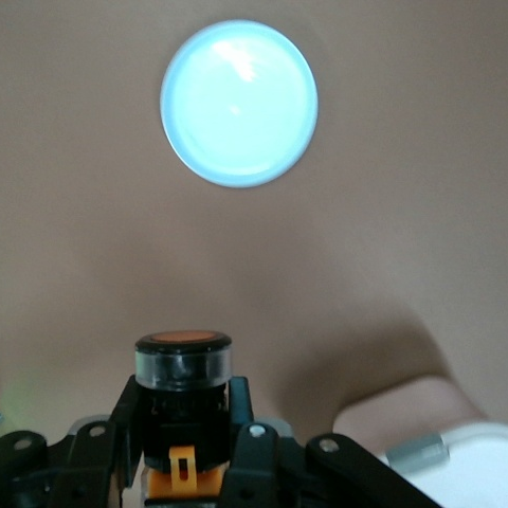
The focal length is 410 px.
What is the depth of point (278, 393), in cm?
63.2
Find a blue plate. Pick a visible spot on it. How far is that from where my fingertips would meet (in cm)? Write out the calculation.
Where the fingertips would meet: at (187, 413), depth ≈ 16.4 cm
Blue plate: at (238, 95), depth ≈ 50.0 cm
Ahead = object depth − fingertip depth = 50.0 − 16.4 = 33.6 cm
Right of the fingertips ≈ 4.2 cm
Down from the fingertips ≈ -26.1 cm
Distance = √(ahead² + right² + down²) = √(33.6² + 4.2² + (-26.1)²) = 42.8 cm
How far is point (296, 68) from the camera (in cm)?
48.0
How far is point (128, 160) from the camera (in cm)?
53.9
